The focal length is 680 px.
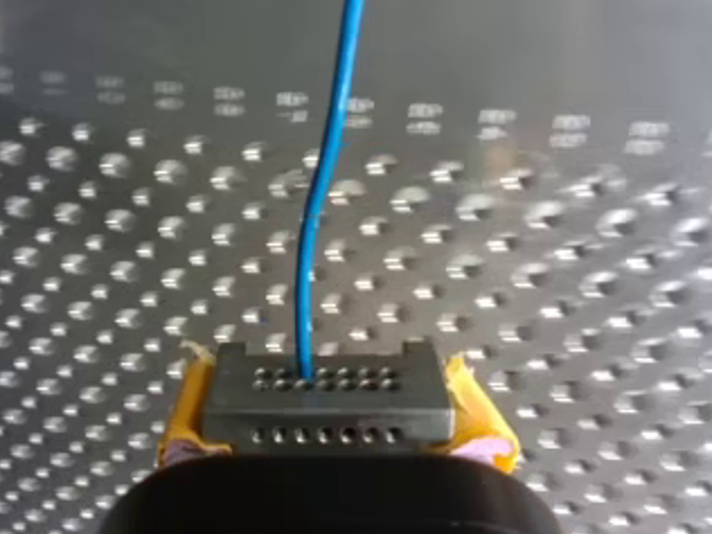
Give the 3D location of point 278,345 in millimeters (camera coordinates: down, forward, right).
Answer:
(29, 244, -28)

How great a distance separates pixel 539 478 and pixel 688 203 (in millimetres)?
110

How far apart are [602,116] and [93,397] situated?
217mm

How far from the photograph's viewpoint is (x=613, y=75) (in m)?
0.185

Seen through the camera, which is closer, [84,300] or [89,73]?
[89,73]

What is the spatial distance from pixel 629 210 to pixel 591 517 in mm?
118

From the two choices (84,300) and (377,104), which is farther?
(84,300)

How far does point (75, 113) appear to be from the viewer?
0.219m

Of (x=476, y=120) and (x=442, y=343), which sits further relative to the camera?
(x=442, y=343)

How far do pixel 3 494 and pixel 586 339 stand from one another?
272mm

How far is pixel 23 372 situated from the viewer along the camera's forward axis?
0.903 feet

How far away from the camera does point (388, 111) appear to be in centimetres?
20.0

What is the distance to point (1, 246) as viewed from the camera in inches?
9.81

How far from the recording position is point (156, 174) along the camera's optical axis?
8.79 inches

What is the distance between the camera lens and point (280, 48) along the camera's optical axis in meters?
0.198

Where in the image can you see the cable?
[318,210]

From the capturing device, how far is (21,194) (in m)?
0.237

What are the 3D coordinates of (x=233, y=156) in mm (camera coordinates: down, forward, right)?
(-35, 215, -39)
